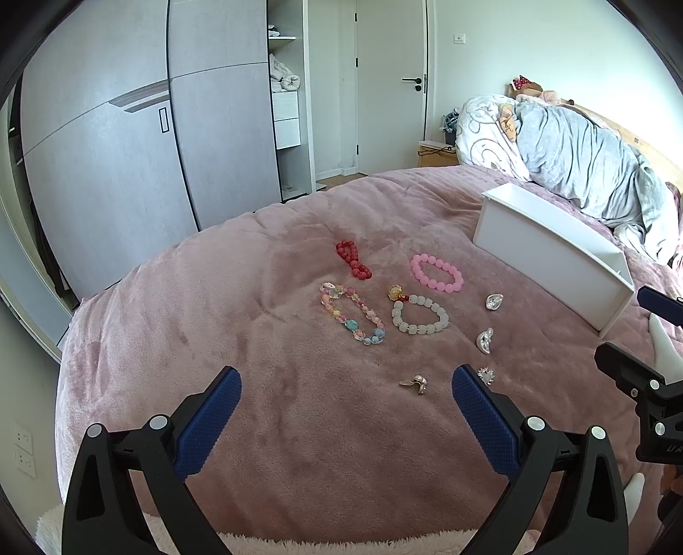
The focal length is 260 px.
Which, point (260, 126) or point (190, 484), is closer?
point (190, 484)

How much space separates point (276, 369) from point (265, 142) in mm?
1550

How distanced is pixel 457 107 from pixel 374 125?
2.833 ft

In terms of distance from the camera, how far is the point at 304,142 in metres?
1.533

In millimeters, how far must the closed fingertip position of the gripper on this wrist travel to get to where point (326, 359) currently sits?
107

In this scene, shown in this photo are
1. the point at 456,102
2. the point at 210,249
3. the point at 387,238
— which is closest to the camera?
the point at 210,249

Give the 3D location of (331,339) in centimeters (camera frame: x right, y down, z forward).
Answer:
(-1.2, 4.3, 25.3)

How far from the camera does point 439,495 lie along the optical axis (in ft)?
0.464

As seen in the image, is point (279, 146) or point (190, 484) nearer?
point (190, 484)

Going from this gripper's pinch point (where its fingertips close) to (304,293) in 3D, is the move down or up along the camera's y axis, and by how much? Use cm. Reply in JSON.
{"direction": "up", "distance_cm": 3.6}

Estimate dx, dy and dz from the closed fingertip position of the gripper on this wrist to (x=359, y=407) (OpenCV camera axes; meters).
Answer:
(0.012, 0.056, 0.069)

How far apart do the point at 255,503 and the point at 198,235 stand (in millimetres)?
385

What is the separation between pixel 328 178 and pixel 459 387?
8.522 ft

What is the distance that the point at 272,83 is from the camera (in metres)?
1.189

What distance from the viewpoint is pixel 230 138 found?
118.9 cm

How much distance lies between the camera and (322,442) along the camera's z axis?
0.178 metres

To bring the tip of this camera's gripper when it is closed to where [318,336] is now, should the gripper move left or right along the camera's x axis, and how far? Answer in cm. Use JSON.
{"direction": "left", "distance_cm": 2.5}

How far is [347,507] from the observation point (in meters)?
0.140

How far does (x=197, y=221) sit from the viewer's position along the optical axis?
1.322 meters

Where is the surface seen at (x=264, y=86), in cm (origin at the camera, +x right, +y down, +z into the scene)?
(-46.4, -121.1, 111.9)

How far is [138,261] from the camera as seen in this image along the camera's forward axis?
1141mm

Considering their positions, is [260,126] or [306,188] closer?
[260,126]

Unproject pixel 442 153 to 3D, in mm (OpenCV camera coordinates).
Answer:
(591, -855, 1351)

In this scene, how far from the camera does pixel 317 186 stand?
221.0 cm

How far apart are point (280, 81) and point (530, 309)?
5.813ft

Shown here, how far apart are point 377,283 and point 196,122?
1398 millimetres

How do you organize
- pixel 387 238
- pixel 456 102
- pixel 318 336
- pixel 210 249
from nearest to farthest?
pixel 318 336 → pixel 210 249 → pixel 387 238 → pixel 456 102
